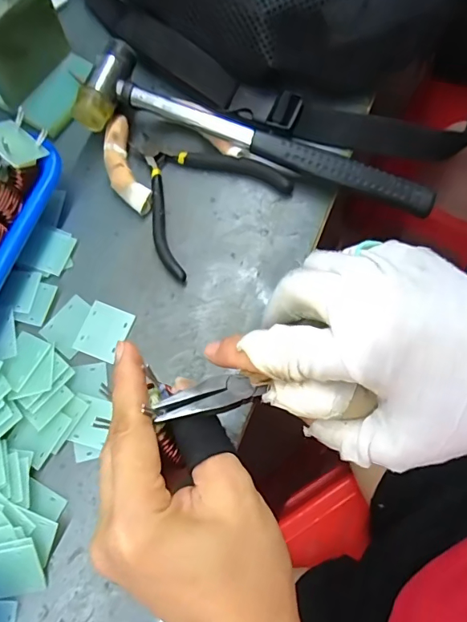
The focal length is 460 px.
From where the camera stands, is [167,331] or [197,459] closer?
[197,459]

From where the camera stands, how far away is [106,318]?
298 mm

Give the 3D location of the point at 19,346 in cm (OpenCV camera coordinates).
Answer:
(-13.6, 2.4, 28.9)

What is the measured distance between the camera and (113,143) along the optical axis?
333mm

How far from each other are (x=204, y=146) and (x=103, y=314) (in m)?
0.150

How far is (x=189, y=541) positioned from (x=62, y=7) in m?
0.442

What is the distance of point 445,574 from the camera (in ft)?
1.019

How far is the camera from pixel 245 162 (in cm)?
33.7

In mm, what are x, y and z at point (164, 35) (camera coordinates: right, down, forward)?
(-51, -198, 360)

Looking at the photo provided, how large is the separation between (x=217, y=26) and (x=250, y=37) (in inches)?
1.07

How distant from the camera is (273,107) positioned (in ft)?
1.133

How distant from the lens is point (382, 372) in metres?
0.178

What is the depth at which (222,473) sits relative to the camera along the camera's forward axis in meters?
0.187

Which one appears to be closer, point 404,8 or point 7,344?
point 7,344

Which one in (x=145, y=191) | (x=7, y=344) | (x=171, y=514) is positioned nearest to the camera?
(x=171, y=514)

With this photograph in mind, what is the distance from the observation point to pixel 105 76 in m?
0.328

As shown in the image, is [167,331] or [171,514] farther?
[167,331]

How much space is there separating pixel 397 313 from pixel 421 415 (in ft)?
0.135

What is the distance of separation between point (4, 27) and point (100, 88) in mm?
69

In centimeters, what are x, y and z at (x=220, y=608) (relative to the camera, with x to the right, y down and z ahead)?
(-0.5, 11.1, 16.1)

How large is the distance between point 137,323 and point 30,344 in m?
0.068

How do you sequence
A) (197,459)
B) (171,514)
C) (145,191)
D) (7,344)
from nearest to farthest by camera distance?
(171,514), (197,459), (7,344), (145,191)

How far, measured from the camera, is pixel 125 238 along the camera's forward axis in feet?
1.062
